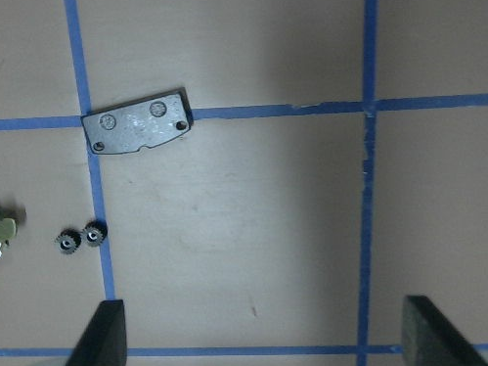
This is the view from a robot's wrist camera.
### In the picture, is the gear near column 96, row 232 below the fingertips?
No

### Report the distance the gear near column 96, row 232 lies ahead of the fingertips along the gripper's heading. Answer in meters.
0.25 m

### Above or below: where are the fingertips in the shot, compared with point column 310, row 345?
Above

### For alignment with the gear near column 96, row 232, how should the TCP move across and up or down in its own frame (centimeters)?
Left by 13 cm, then down by 5 cm

